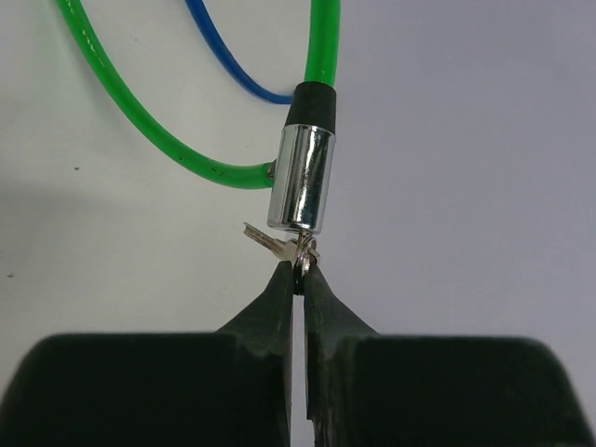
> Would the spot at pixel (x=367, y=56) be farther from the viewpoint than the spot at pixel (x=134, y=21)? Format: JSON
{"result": true}
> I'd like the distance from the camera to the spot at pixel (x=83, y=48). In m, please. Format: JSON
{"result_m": 0.21}
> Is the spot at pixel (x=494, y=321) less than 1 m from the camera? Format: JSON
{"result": true}
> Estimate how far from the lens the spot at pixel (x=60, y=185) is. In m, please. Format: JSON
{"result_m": 0.23}
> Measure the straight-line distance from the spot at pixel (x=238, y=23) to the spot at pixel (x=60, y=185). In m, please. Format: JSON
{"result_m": 0.24}
